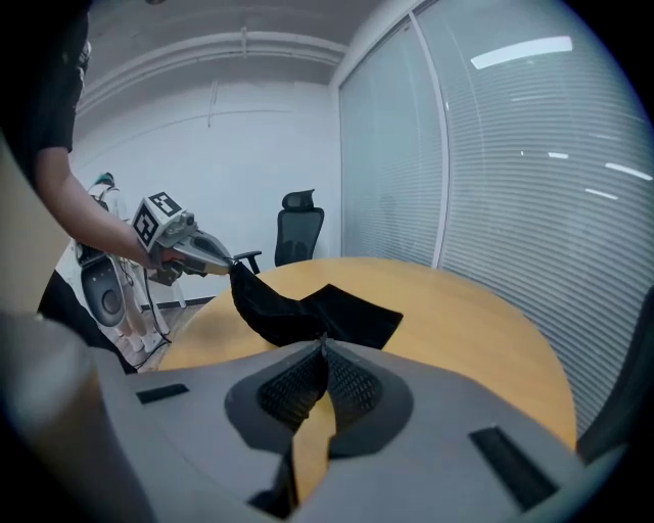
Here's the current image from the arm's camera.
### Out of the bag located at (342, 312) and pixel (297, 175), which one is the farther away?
Pixel (297, 175) lies farther out.

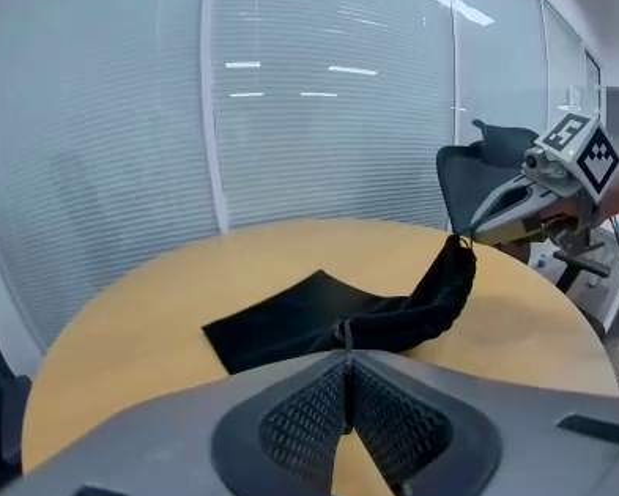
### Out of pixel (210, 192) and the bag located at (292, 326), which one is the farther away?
Pixel (210, 192) lies farther out.

